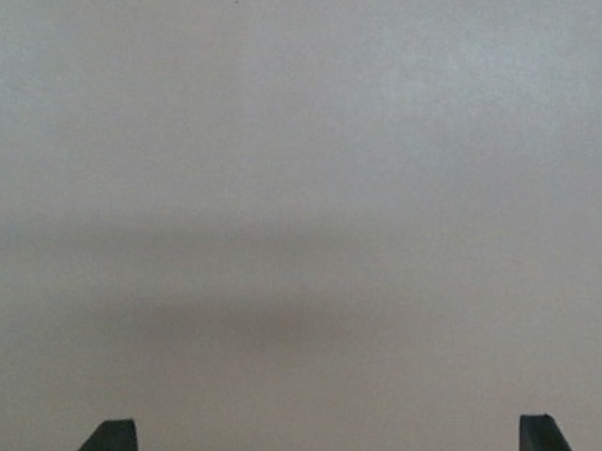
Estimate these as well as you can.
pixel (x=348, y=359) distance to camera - 65.1cm
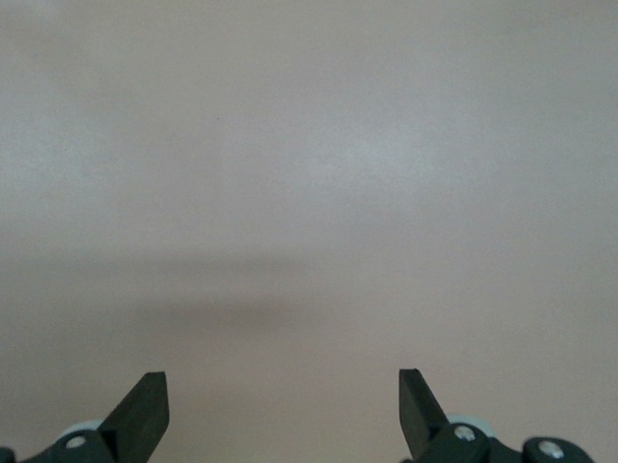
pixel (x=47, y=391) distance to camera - 65.6cm
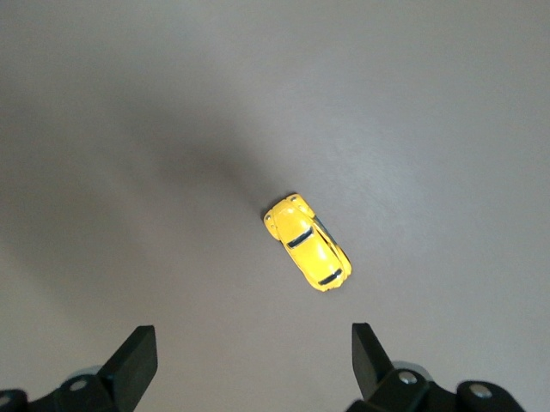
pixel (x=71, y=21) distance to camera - 31.7cm
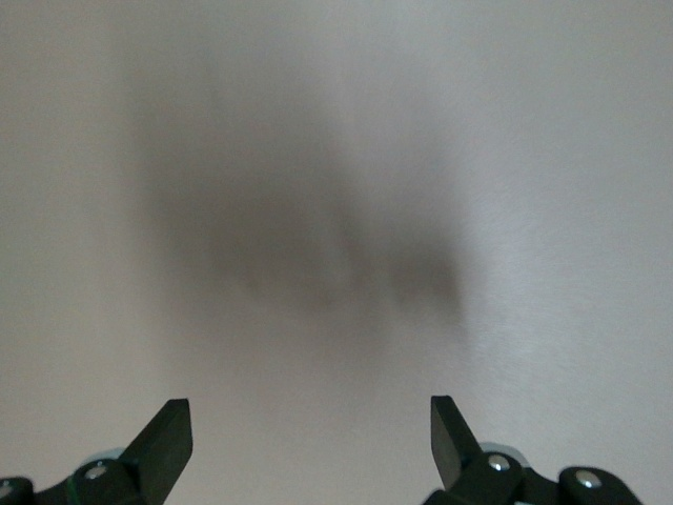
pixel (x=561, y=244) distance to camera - 23.0cm
